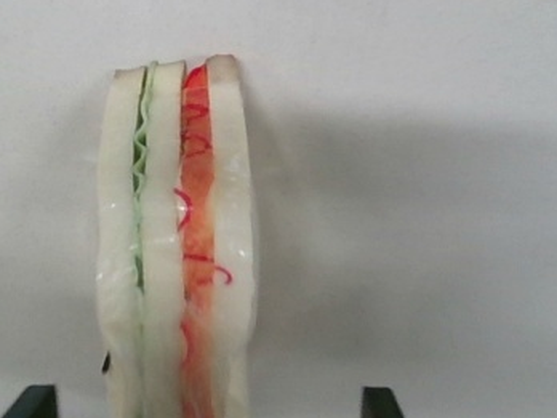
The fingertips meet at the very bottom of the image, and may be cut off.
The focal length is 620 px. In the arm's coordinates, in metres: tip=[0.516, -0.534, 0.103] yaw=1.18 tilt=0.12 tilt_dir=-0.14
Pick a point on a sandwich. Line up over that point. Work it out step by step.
Sandwich: pixel (175, 292)
Where the gripper would land: (217, 358)
Error right in the picture ≈ -0.011 m
Error up in the picture ≈ 0.022 m
Picture right, in the arm's axes = (cos(yaw), sin(yaw)) = (cos(1.18), sin(1.18)) = (0.381, 0.925)
Picture up, in the arm's axes = (-sin(yaw), cos(yaw)) = (-0.925, 0.381)
Move = error right × picture right + error up × picture up = -0.011 × (0.381, 0.925) + 0.022 × (-0.925, 0.381) = (-0.025, -0.002) m
Target = tip + move = (0.516, -0.534) + (-0.025, -0.002) = (0.491, -0.536) m
Distance to move = √((-0.025)² + (-0.002)²) = 0.025 m
Lined up to begin with (within 0.02 m)? 0.025 ≥ 0.02, so no
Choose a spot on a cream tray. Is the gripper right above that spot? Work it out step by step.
Cream tray: pixel (512, 135)
Where the gripper would land: (217, 358)
Error right in the picture ≈ 0.115 m
Error up in the picture ≈ 0.054 m
Picture right, in the arm's axes = (cos(yaw), sin(yaw)) = (cos(1.18), sin(1.18)) = (0.381, 0.925)
Picture up, in the arm's axes = (-sin(yaw), cos(yaw)) = (-0.925, 0.381)
Move = error right × picture right + error up × picture up = 0.115 × (0.381, 0.925) + 0.054 × (-0.925, 0.381) = (-0.006, 0.127) m
Target = tip + move = (0.516, -0.534) + (-0.006, 0.127) = (0.510, -0.407) m
Distance to move = √((-0.006)² + 0.127²) = 0.127 m
Lined up (within 0.02 m)? 0.127 ≥ 0.02, so no
